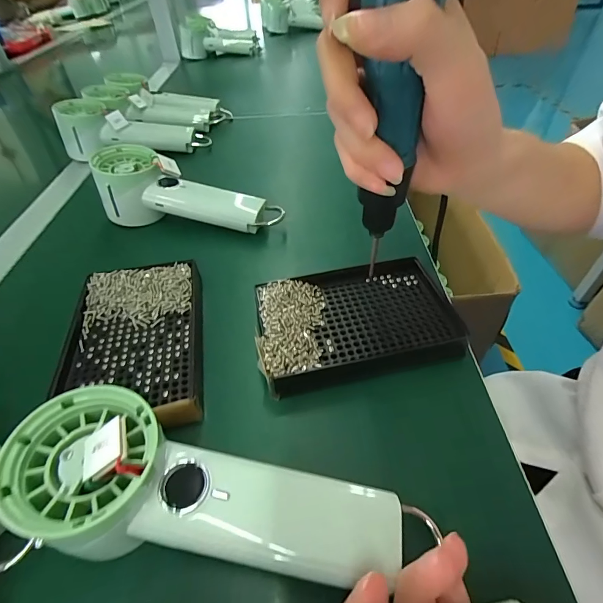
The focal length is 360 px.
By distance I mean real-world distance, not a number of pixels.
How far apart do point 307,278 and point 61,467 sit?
0.194 meters

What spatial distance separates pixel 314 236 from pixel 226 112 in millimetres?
343

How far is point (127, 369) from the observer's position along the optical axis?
24.5cm

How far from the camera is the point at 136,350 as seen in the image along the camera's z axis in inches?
10.07

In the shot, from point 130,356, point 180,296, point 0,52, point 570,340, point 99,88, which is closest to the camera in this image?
point 130,356

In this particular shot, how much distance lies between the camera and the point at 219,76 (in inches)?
33.93

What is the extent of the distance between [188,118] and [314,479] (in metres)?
0.548

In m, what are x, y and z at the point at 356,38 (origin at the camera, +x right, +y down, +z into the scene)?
(0.023, -0.110, 0.151)

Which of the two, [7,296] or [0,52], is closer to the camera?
[7,296]

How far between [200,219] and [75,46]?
59.34 inches

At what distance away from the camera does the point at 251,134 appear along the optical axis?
1.863 ft

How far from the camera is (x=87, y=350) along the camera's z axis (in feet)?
0.842

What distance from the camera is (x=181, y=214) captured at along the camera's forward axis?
1.218ft

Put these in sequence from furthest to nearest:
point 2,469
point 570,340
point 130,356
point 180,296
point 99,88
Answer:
1. point 570,340
2. point 99,88
3. point 180,296
4. point 130,356
5. point 2,469

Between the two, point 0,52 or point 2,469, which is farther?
point 0,52

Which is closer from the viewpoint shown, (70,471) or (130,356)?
(70,471)

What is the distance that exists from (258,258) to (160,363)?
15.6cm

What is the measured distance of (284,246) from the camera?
37.6 centimetres

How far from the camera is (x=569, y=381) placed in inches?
13.49

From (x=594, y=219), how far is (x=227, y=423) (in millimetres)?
355

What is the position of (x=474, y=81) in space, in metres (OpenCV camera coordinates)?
(0.077, -0.097, 0.159)

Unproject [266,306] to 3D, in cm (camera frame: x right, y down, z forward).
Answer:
(-2.6, 0.4, 26.5)

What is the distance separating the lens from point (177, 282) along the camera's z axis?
294 millimetres
